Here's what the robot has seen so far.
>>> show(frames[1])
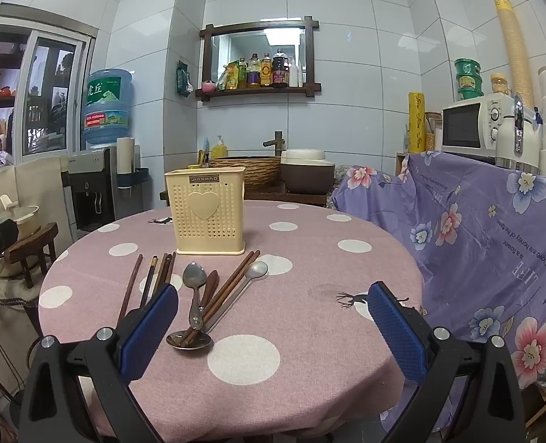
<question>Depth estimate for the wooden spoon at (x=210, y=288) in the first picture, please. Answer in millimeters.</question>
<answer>about 310 mm</answer>
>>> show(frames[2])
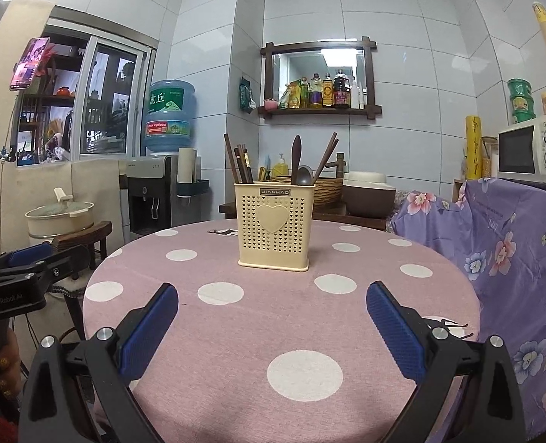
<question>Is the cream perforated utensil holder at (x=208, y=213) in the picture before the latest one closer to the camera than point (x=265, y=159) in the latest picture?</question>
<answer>yes</answer>
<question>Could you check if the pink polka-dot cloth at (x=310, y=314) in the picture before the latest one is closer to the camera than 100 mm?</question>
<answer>no</answer>
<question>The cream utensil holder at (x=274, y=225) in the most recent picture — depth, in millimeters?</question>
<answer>about 410 mm</answer>
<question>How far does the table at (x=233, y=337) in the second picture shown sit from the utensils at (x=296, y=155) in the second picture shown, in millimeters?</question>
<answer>about 290 mm</answer>
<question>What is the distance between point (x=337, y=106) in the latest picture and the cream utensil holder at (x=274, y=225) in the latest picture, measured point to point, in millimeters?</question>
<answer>about 1081 mm</answer>
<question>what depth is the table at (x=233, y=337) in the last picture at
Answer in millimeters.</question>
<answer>about 238 mm</answer>
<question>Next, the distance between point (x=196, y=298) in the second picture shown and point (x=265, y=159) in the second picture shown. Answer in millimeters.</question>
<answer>about 1310 mm</answer>
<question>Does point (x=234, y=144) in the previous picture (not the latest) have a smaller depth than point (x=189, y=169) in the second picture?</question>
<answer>no</answer>
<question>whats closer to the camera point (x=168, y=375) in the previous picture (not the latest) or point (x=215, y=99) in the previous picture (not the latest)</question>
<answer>point (x=168, y=375) in the previous picture (not the latest)</answer>
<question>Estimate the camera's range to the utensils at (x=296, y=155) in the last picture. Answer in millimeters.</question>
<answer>about 379 mm</answer>
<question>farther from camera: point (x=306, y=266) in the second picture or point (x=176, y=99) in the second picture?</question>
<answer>point (x=176, y=99) in the second picture</answer>
